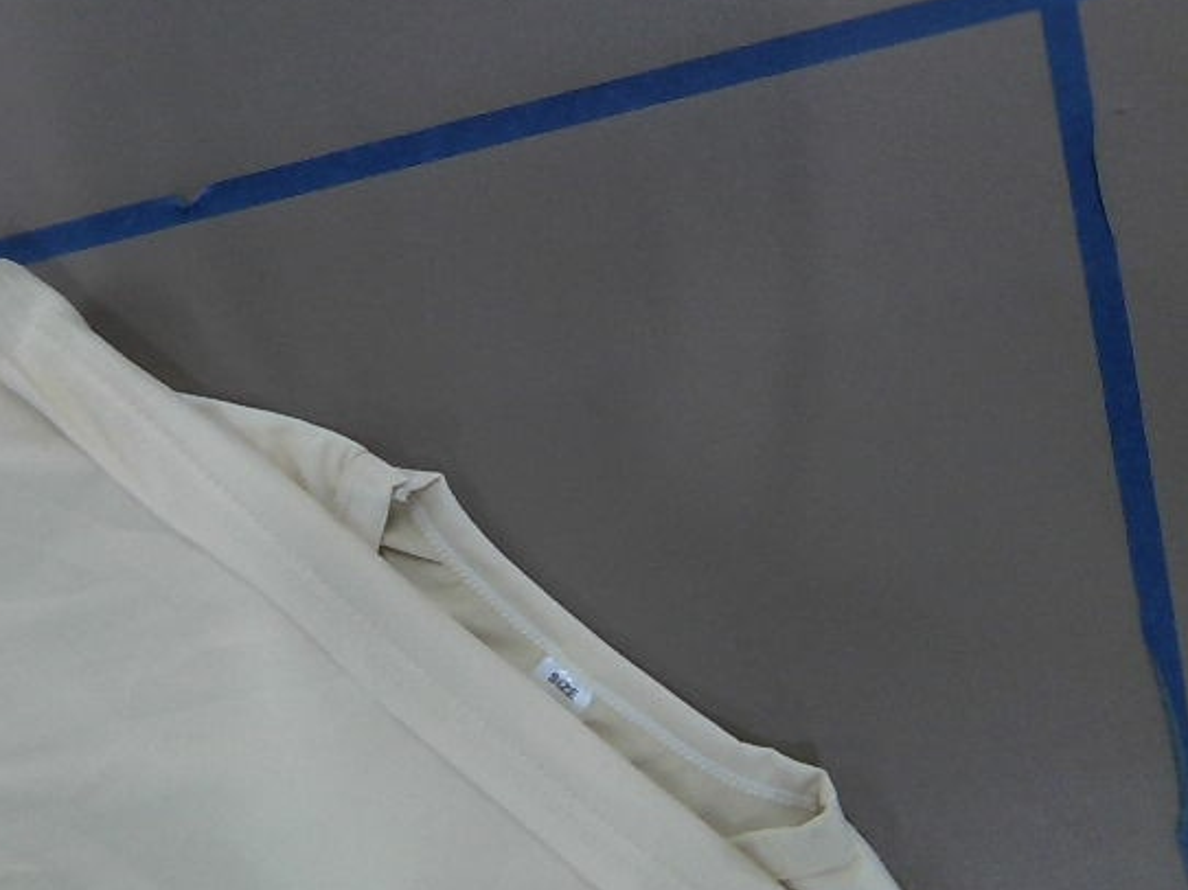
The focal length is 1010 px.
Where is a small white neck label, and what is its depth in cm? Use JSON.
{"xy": [564, 685], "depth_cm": 32.1}
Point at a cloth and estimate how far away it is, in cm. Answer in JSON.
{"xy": [207, 667], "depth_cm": 33.2}
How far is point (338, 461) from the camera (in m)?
0.32
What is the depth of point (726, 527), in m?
0.31
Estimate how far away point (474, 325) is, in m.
0.31
